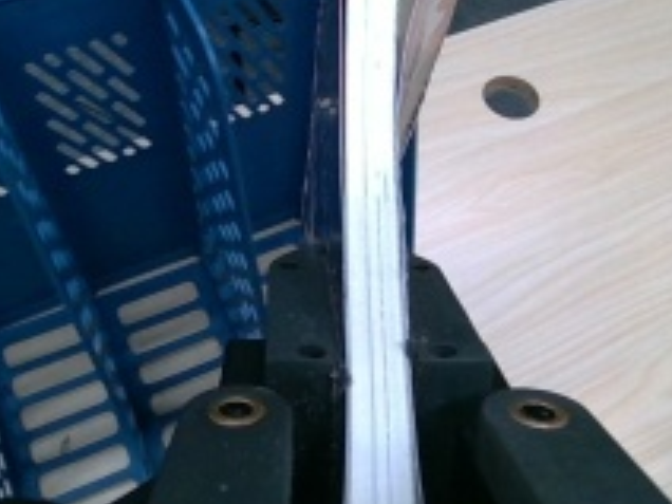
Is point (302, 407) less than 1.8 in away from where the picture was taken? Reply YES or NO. NO
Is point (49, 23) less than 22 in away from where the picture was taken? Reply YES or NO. YES
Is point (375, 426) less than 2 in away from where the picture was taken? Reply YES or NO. NO
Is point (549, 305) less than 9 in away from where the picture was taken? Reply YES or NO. NO
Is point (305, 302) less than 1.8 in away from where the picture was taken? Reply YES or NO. NO
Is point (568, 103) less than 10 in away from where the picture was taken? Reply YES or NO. NO
